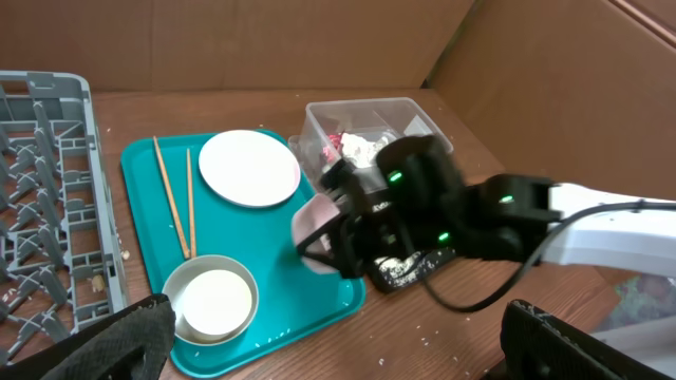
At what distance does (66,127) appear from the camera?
0.554 metres

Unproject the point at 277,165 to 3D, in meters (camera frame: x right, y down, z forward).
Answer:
(-0.122, -0.050, 0.678)

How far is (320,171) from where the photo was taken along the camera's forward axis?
68.6cm

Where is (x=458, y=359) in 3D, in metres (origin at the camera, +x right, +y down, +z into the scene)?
(0.202, 0.284, 0.574)

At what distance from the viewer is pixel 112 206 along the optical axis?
515mm

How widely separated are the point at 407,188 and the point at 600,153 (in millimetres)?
757

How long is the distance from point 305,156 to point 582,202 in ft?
1.677

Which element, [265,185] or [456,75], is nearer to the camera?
[265,185]

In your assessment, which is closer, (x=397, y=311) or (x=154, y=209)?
(x=154, y=209)

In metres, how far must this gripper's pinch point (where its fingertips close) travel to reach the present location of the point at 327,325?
0.454

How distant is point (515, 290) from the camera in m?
0.723

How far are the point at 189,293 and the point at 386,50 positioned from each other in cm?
78.7

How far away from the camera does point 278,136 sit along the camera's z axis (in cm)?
72.9

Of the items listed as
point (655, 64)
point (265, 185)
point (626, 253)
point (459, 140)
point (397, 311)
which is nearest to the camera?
point (626, 253)

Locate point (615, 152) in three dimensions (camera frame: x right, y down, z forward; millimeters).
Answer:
(655, -90, 805)

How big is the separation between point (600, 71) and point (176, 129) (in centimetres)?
94.7

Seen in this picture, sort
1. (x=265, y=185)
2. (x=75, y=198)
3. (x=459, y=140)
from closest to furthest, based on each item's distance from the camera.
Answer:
(x=75, y=198) < (x=265, y=185) < (x=459, y=140)

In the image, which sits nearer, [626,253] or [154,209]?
[626,253]

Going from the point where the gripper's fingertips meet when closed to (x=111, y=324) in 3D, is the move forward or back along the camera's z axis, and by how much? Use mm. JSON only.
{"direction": "back", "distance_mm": 23}

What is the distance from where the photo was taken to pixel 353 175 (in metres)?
0.401

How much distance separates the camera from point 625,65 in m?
0.755

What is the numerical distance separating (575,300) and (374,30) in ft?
2.603

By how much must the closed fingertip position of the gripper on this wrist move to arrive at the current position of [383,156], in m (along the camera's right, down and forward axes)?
(0.046, -0.068, 0.253)

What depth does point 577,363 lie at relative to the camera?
6.7 centimetres

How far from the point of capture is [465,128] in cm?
109.5

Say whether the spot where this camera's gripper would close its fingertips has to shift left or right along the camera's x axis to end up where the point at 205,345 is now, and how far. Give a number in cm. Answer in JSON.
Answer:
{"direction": "left", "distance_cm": 15.6}

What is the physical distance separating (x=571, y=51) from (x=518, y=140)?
0.257 m
